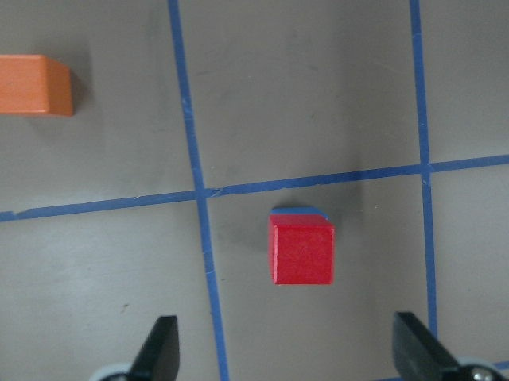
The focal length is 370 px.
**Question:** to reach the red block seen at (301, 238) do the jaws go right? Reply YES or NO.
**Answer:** YES

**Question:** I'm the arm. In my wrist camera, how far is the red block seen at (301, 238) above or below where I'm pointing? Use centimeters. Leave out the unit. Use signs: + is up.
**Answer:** 0.4

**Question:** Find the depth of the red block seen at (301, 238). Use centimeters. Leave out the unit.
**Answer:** 29.5

